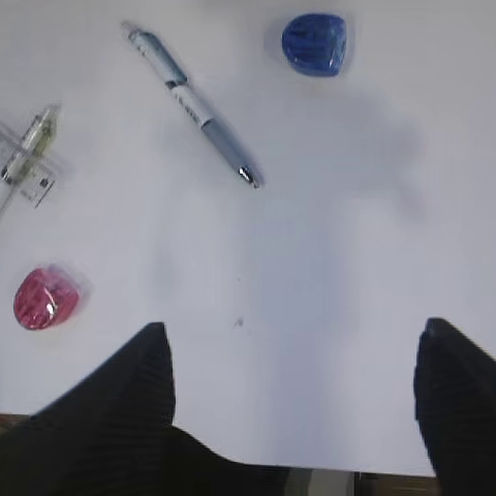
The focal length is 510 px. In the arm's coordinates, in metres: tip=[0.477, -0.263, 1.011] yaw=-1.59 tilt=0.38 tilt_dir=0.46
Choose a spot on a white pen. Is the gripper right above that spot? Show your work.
White pen: pixel (143, 40)
Spot straight below the gripper: (344, 236)
Error right in the picture ≈ -0.139 m
Error up in the picture ≈ 0.134 m
Picture right, in the arm's axes = (cos(yaw), sin(yaw)) = (cos(-1.59), sin(-1.59)) = (-0.019, -1.000)
Picture up, in the arm's axes = (-sin(yaw), cos(yaw)) = (1.000, -0.019)
Move = error right · picture right + error up · picture up = -0.139 · (-0.019, -1.000) + 0.134 · (1.000, -0.019) = (0.137, 0.136) m
New position = tip + move = (0.477, -0.263) + (0.137, 0.136) = (0.614, -0.127) m
Length of the move = √(0.137² + 0.136²) = 0.193 m
Lined up (within 0.02 m)? 0.193 ≥ 0.02, so no
